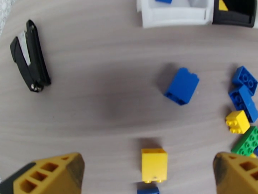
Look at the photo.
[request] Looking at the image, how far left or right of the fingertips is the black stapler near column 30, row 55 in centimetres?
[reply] 19.5 cm left, more or less.
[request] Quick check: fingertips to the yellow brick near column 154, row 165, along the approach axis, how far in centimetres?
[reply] Approx. 5.0 cm.
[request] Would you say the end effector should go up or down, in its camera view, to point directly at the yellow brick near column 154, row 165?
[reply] Down, in its own frame.
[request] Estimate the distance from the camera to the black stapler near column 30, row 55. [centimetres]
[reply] Roughly 18.3 cm.
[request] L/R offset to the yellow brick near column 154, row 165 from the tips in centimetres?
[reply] Around 0.8 cm right.
